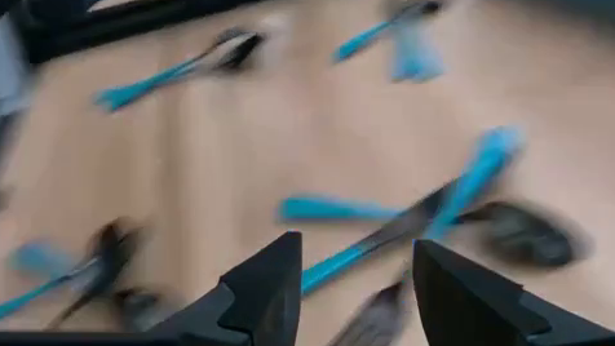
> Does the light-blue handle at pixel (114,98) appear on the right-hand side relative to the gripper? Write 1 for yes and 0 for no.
0
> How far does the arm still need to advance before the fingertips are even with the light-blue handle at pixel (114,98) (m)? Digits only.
0.343
